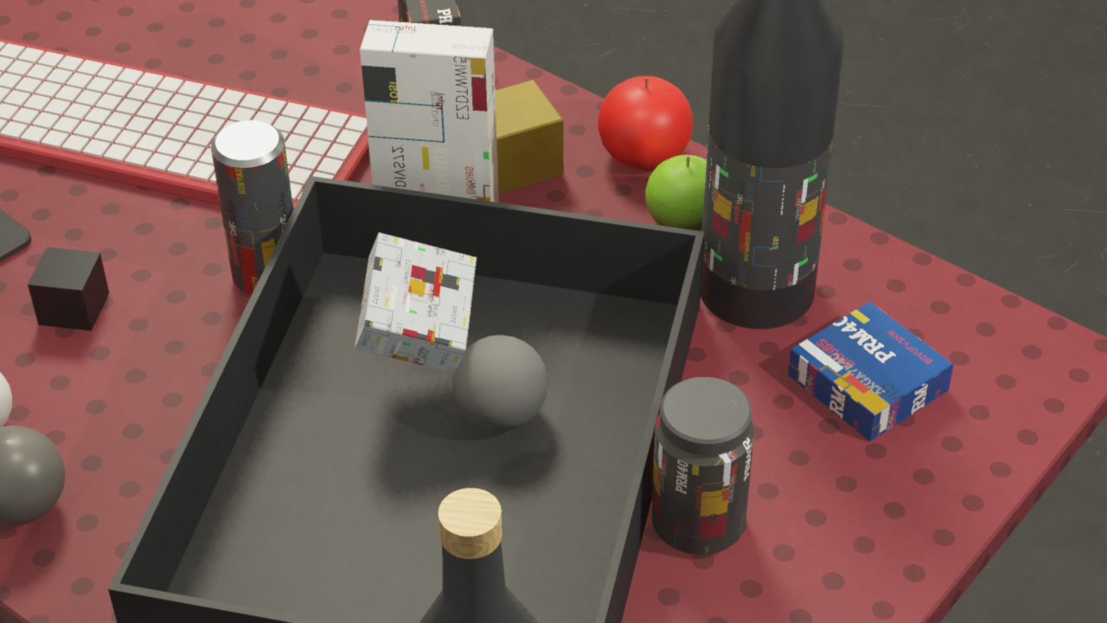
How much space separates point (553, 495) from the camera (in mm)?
1335

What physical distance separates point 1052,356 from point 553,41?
1.427 meters

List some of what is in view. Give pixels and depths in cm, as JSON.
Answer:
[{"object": "box", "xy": [416, 303], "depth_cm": 134.6}, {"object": "can", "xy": [252, 195], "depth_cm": 140.9}]

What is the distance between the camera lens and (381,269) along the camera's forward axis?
4.440ft

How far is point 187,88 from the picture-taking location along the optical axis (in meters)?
1.643

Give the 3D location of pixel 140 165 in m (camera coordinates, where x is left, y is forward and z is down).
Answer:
(0.332, 1.573, -0.117)

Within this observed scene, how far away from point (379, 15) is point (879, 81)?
110.6 centimetres

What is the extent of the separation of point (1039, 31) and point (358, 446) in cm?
168.3

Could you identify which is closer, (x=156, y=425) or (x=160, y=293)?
(x=156, y=425)

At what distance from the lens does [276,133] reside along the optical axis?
1.412 metres

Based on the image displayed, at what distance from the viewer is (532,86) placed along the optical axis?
1.575m

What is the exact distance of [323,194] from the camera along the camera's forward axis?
1.472 metres

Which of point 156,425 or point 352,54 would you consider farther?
point 352,54

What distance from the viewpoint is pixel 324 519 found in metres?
1.321

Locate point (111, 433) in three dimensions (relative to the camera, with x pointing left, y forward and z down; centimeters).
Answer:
(31.3, 138.4, 8.6)

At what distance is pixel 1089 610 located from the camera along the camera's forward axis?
202.4 cm

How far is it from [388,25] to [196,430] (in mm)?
343

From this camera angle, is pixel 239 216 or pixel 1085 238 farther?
pixel 1085 238
